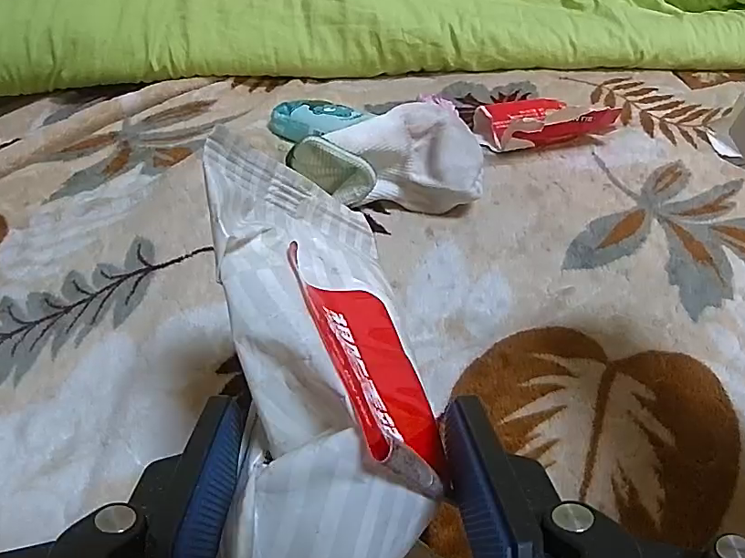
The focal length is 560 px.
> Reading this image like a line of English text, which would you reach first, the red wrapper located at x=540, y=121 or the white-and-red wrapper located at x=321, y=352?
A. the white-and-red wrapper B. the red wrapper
A
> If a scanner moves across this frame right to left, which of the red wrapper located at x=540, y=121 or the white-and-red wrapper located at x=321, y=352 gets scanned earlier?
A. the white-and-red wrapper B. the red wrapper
B
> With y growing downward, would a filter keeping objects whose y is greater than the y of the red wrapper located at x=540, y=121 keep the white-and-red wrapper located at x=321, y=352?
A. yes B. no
A
